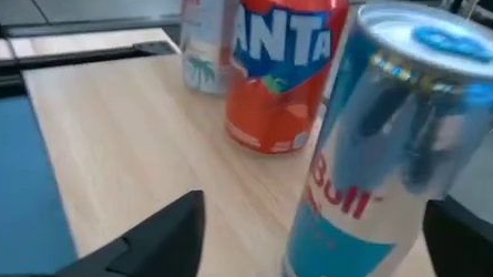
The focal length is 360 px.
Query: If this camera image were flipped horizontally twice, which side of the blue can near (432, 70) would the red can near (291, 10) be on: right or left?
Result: left
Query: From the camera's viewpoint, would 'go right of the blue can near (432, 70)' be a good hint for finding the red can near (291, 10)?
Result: no
